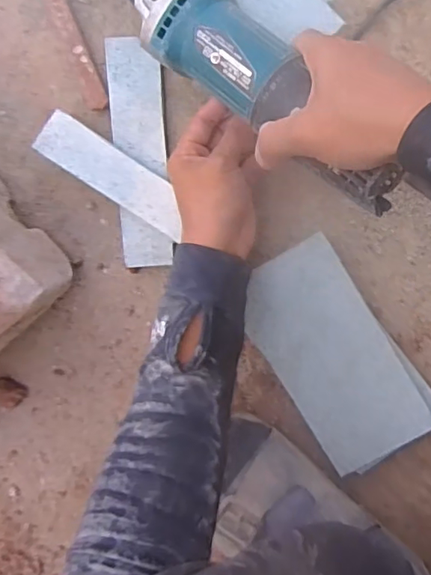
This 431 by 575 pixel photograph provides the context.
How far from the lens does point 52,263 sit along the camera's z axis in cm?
47.8

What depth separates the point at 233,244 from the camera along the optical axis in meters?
0.41

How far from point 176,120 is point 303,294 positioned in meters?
0.19

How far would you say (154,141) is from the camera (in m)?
0.48

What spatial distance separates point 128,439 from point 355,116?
0.830ft

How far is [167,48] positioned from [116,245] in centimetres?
20.8

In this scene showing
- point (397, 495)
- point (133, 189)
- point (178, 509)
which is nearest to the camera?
point (178, 509)

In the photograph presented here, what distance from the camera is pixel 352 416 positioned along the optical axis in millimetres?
481

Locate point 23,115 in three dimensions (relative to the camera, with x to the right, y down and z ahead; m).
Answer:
(-0.171, -0.158, 0.502)

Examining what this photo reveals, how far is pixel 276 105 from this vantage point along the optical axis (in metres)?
0.32

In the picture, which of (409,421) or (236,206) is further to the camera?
(409,421)

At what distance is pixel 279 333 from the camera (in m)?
0.48

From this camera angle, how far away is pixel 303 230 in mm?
478

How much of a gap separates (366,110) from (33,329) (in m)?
0.40

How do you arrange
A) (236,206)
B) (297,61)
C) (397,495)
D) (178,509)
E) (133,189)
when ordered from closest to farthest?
(297,61) → (178,509) → (236,206) → (133,189) → (397,495)

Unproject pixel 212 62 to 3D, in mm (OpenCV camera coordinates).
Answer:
(-1, -145, 337)

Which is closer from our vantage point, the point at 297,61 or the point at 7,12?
the point at 297,61

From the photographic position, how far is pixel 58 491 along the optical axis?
57.4 centimetres

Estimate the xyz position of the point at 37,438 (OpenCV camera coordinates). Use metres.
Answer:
(-0.168, 0.142, 0.568)

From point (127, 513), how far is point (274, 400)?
0.657 ft

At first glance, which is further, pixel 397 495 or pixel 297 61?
pixel 397 495

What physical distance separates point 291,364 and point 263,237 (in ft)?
0.38

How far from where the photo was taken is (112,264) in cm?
51.8
